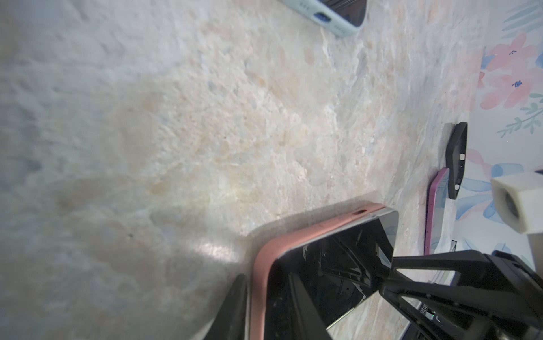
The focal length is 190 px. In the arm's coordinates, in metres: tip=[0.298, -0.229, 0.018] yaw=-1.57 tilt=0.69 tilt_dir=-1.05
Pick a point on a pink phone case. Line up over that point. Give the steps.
Pink phone case: pixel (283, 243)
Going straight down, the gripper lands at: (265, 284)
Error right in the image ≈ 0.013 m
Error up in the image ≈ 0.015 m
Image right, in the arm's axes = (cos(yaw), sin(yaw)) = (cos(-1.57), sin(-1.57)) = (0.001, -1.000)
Image up, in the arm's axes = (-sin(yaw), cos(yaw)) = (1.000, 0.001)
Move = error right × image right + error up × image up = 0.013 × (0.001, -1.000) + 0.015 × (1.000, 0.001) = (0.015, -0.013) m
New position = tip + move = (0.298, -0.229) + (0.015, -0.013) = (0.313, -0.242) m
Length of the move = √(0.015² + (-0.013)²) = 0.01985 m
Lined up to begin with (within 0.02 m)? 0.01985 < 0.02, so yes
